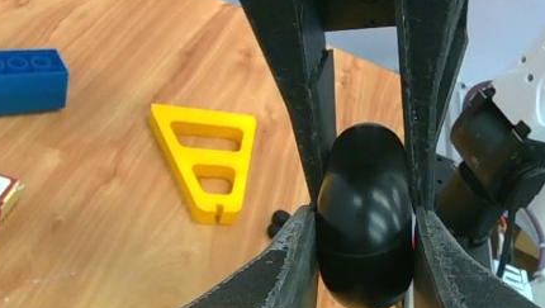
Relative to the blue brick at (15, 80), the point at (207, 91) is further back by 121 millimeters.
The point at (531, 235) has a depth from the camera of 553 millimeters.
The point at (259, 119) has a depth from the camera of 573 millimeters.
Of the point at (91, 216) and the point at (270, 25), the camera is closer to the point at (270, 25).
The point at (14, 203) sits 413 millimeters from the camera.
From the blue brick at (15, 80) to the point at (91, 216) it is 123 millimeters.
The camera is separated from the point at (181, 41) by 634 millimeters.
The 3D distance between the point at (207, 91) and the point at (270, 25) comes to 435 millimeters.
